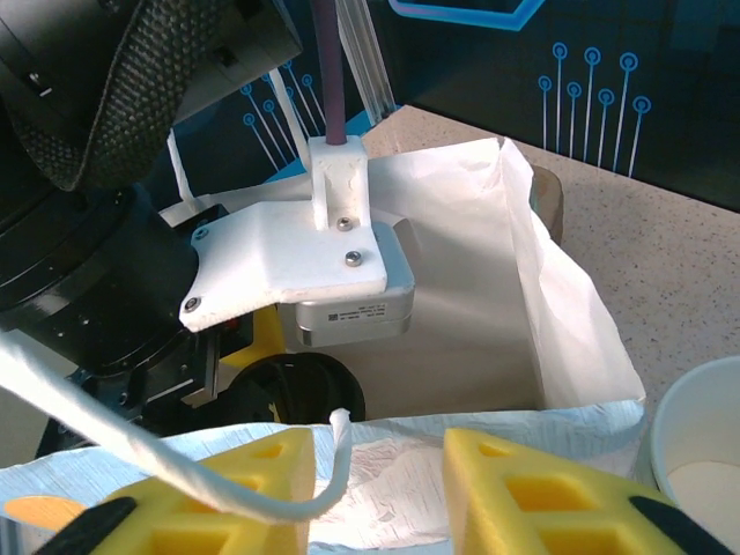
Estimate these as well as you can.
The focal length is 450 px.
Does the camera see the spot at (303, 23) at a greater distance than the white cup at (705, 451)? -> Yep
how much farther is the spot at (230, 320) compared to the spot at (274, 446)
Give it in m. Round it. -> 0.08 metres
Does the gap between the lens and the spot at (265, 219) exceed 0.1 metres? -> Yep
Estimate the camera's range to the spot at (431, 227). Give it in m. Round it. -> 0.19 metres
please estimate depth for the spot at (682, 322)
Give it in m. Round it. -> 0.37 metres
Report the point-to-point distance between the white cup at (705, 451) and the spot at (682, 322). Give it in m. Round it. -> 0.19 metres
What's the distance from my viewpoint to the spot at (219, 248)? Give it in m. Round it. -> 0.16 metres
